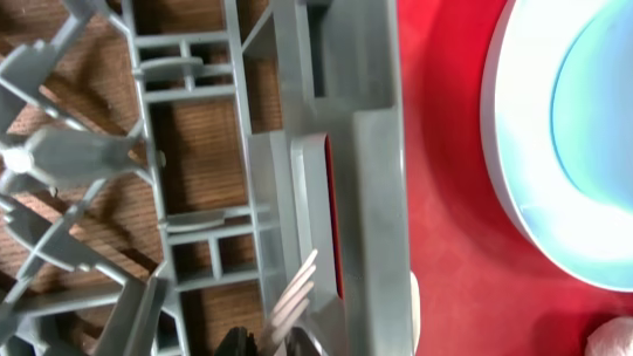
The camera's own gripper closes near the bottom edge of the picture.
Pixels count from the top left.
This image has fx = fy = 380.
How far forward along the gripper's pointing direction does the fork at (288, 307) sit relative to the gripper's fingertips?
0.7 cm.

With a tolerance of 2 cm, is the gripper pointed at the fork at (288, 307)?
Yes

